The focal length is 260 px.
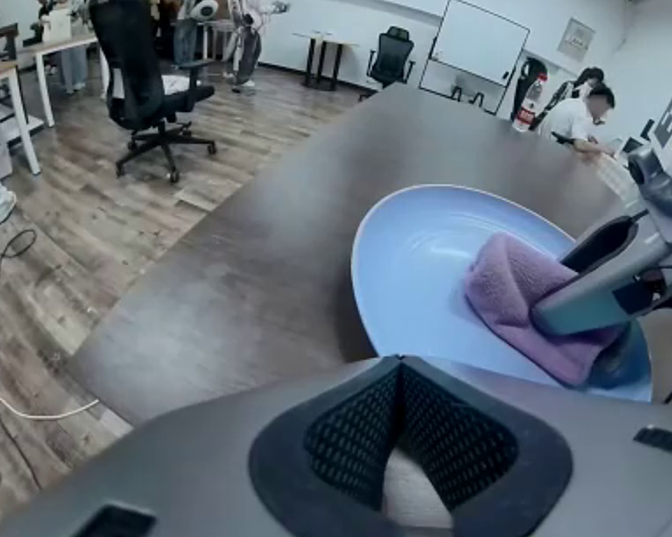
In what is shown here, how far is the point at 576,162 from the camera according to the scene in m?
0.639

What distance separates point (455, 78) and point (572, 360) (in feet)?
14.003

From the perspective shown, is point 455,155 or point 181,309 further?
point 455,155

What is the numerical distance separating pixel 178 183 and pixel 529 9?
187.37 inches

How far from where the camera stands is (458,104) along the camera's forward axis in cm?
80.8

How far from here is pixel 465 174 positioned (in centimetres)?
35.5

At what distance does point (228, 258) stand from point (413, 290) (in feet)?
0.443

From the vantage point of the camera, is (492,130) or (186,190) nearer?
(492,130)

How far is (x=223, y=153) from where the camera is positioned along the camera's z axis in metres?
1.841

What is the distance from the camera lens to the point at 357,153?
34.0 cm

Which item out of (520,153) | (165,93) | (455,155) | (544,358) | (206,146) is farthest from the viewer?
(206,146)

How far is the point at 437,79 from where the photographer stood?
3.084 metres

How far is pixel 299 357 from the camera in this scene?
0.154 metres

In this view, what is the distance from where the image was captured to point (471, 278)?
0.171 meters

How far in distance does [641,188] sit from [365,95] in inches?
173.89

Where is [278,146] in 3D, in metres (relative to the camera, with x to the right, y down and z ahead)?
(-0.499, -0.969, 2.043)

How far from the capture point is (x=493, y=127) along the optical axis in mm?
671

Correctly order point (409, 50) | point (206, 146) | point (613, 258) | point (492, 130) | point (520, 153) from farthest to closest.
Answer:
1. point (409, 50)
2. point (206, 146)
3. point (492, 130)
4. point (520, 153)
5. point (613, 258)

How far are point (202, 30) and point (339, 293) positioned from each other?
561.2cm

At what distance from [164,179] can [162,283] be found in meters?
1.755

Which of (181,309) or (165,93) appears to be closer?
(181,309)

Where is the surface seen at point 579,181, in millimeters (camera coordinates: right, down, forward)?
(631, -216, 486)

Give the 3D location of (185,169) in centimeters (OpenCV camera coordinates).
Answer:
(-102.3, -61.8, 164.1)
